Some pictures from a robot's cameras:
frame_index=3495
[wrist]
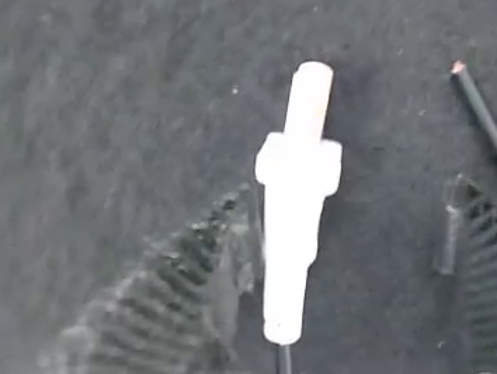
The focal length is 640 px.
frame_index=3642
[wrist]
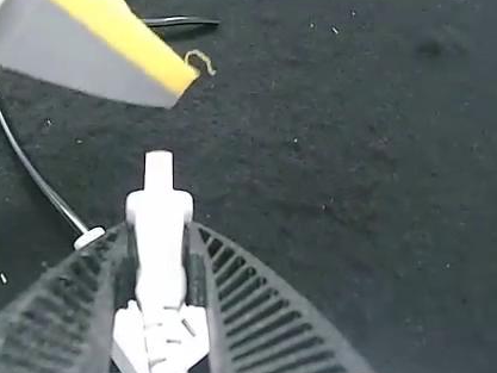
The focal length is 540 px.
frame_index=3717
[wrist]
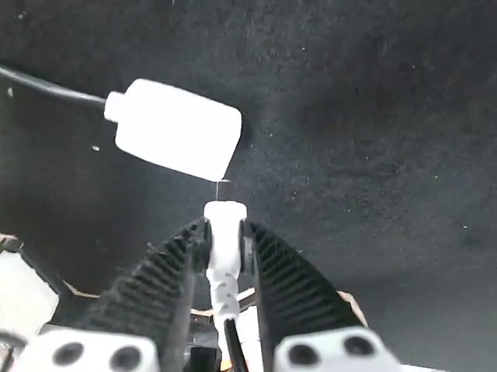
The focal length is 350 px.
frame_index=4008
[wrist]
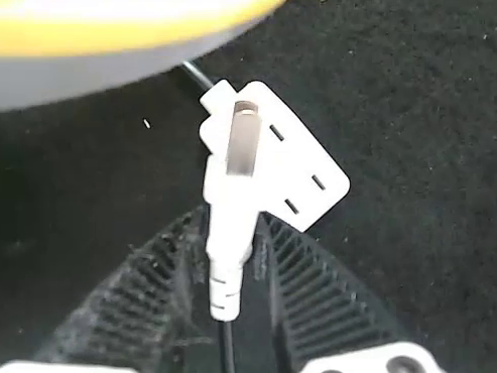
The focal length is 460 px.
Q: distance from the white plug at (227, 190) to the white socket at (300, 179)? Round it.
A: around 0.05 metres
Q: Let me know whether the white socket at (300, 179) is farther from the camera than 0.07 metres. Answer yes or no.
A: yes
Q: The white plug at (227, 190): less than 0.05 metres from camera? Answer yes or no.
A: no
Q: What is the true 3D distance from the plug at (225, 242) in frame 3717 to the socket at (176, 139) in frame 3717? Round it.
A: around 0.05 metres
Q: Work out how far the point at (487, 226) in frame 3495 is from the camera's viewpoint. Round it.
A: around 0.11 metres
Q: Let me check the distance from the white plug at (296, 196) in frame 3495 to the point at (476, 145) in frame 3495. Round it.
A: around 0.04 metres
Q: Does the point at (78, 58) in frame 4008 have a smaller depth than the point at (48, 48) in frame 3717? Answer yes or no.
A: yes
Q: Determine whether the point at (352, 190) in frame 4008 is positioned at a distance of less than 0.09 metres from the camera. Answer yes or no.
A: no
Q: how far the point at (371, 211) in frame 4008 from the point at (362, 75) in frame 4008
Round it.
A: around 0.05 metres
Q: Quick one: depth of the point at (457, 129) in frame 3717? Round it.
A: around 0.17 metres
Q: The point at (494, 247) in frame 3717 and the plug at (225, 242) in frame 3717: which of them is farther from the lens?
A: the point at (494, 247) in frame 3717
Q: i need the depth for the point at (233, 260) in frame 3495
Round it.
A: around 0.12 metres
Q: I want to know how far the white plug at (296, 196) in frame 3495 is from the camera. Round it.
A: around 0.12 metres
